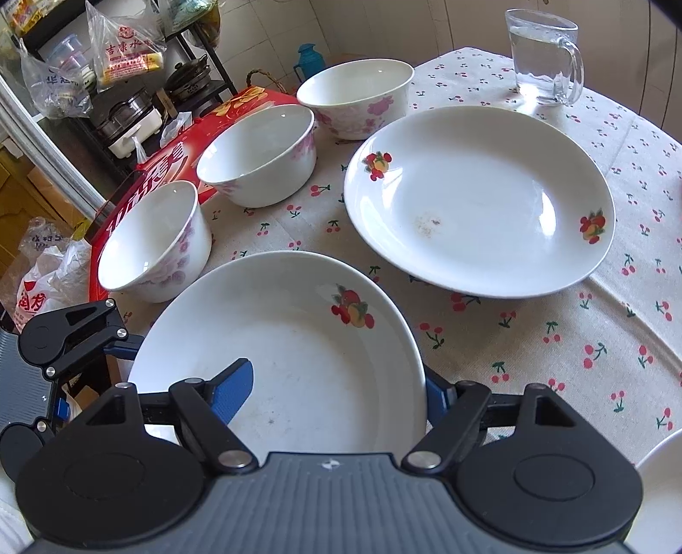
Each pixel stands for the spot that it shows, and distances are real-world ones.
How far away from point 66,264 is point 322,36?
1.708 m

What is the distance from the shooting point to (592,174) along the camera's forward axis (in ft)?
0.523

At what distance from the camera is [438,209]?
214mm

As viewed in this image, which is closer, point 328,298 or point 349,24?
point 328,298

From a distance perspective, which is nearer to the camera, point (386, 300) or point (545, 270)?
point (386, 300)

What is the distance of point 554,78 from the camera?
0.739 feet

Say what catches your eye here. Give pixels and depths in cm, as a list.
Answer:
- mug (544, 58): 21.2 cm

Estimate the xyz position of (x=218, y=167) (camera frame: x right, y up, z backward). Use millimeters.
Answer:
(-111, 102, -267)

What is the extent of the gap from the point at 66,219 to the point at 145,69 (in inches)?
25.89

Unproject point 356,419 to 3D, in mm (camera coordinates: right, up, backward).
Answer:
(8, -69, -145)

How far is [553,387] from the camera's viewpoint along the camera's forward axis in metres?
0.134

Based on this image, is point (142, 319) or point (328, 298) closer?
point (328, 298)

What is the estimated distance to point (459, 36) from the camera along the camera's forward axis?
2.964ft

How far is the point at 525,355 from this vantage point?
0.148 m

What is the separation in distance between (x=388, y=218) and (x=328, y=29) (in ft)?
5.820

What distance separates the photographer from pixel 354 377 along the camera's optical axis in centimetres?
15.8

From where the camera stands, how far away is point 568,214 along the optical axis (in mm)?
176

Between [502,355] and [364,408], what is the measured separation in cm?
7.8
